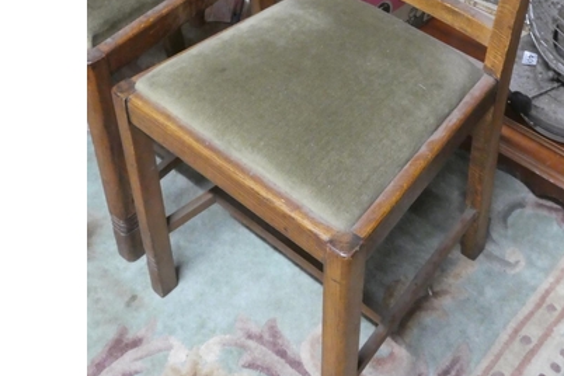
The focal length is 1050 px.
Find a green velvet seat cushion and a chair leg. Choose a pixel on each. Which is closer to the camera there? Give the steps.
Green velvet seat cushion: at (316, 96), depth ≈ 137.3 cm
Chair leg: at (148, 198), depth ≈ 151.9 cm
Depths: 137.3 < 151.9
Closer: green velvet seat cushion
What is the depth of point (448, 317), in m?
1.629
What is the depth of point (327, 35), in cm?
145.9
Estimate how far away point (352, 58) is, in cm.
142.6
